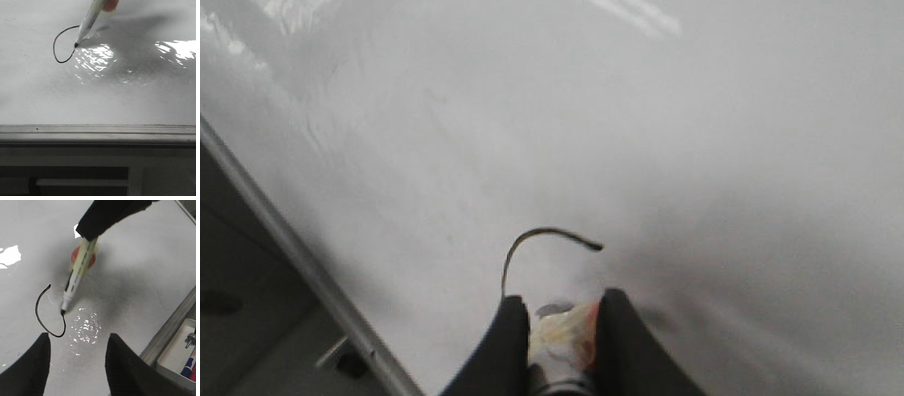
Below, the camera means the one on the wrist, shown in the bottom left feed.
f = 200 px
Should you shift left or right to be lined up with the white tray at (176, 365)?
right
Determine if the end effector, advanced 10 centimetres along its pointing direction, would still be short of the rail at (176, 321). (yes/no)
yes
How far sideways must you move the gripper to be aligned with the rail at (176, 321)? (in cm)
16.9 centimetres right
How much higher or lower than the tool line is the white tray at (176, 365), as seen by the wrist camera? (in cm)
24.8 centimetres down
how far forward along the gripper's axis is the white tray at (176, 365) relative to the finger tips
(in cm)
around 27.0 centimetres
